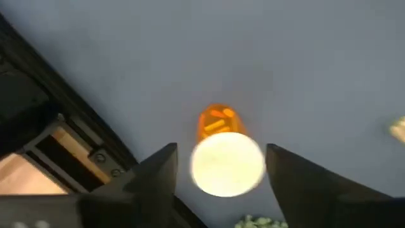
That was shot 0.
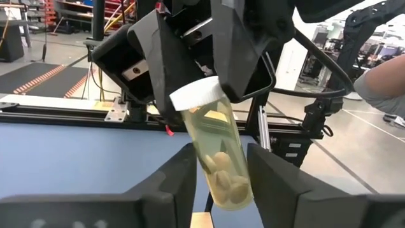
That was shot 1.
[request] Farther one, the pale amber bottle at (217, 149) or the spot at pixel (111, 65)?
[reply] the spot at pixel (111, 65)
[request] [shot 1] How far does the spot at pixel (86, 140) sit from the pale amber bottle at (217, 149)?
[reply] 20.0 inches
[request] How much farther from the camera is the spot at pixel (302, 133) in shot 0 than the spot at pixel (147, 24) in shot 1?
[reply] 2.7 inches
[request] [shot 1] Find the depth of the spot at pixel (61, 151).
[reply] 17.7 inches
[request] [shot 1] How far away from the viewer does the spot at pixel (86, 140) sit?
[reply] 19.7 inches
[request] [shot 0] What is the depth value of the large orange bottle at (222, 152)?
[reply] 4.9 inches
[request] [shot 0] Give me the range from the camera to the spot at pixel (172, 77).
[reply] 6.7 inches
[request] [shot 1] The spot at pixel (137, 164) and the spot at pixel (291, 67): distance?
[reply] 151.0 inches
